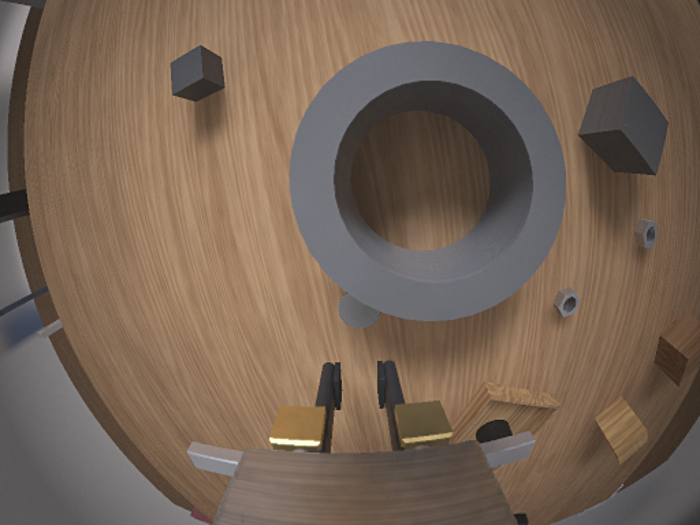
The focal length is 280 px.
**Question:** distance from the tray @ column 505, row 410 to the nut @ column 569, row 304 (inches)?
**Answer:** about 3.8 inches

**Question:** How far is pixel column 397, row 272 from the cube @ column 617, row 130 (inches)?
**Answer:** about 5.3 inches

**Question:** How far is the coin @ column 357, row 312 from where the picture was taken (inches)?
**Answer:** about 6.4 inches

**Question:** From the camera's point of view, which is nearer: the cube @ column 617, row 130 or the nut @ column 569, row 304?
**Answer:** the cube

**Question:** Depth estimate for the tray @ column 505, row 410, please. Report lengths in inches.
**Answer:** about 6.8 inches

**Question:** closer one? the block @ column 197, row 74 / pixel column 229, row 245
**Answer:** the block @ column 197, row 74

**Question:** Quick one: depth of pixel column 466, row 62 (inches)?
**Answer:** about 3.0 inches

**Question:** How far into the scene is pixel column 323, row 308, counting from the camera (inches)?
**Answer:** about 6.5 inches

